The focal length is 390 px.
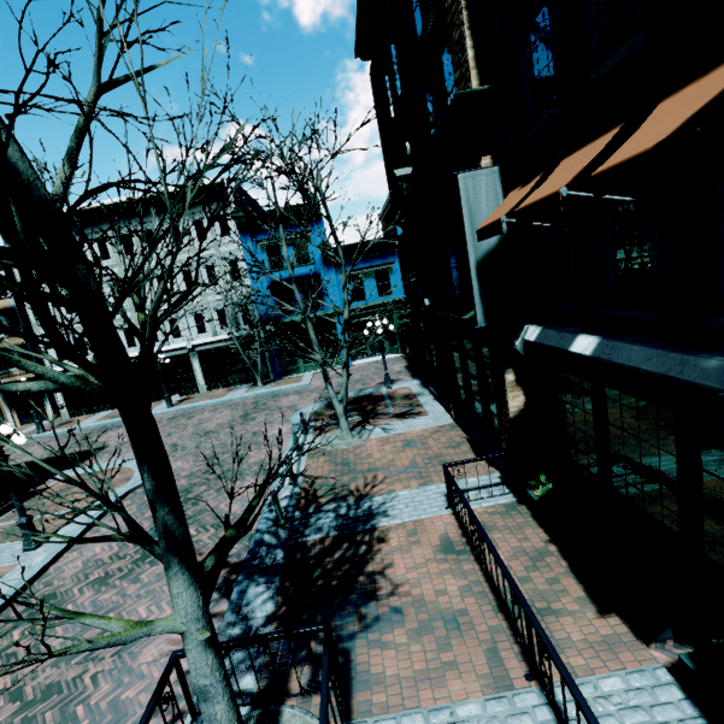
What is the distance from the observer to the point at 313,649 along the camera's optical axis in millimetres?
5751

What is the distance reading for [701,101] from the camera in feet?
9.68

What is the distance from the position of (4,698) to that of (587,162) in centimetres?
1119

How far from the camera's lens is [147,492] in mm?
3524

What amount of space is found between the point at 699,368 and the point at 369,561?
604 cm

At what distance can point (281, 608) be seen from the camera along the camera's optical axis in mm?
6629

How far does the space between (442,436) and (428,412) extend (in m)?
2.39

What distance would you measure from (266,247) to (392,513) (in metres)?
21.3

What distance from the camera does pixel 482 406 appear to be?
10.6 meters

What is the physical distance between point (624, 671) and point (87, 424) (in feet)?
92.7

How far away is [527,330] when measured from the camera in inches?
295

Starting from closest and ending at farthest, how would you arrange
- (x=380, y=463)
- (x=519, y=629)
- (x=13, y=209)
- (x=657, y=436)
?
(x=13, y=209) → (x=657, y=436) → (x=519, y=629) → (x=380, y=463)

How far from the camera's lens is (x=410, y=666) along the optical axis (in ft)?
17.2

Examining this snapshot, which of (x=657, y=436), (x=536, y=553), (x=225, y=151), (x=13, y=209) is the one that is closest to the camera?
(x=225, y=151)

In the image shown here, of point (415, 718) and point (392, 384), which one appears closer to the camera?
point (415, 718)

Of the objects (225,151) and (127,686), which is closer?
(225,151)

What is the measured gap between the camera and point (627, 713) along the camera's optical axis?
4.31 m

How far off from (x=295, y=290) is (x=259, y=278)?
1405cm

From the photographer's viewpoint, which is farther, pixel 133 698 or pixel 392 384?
pixel 392 384

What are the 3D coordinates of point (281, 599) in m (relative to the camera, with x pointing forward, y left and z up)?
(6.85, 1.45, -4.22)

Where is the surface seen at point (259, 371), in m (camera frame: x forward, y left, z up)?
(25.13, 6.74, -0.63)

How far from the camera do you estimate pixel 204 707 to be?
3737 mm

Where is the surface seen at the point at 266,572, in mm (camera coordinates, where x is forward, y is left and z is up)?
(7554, 1880, -4144)
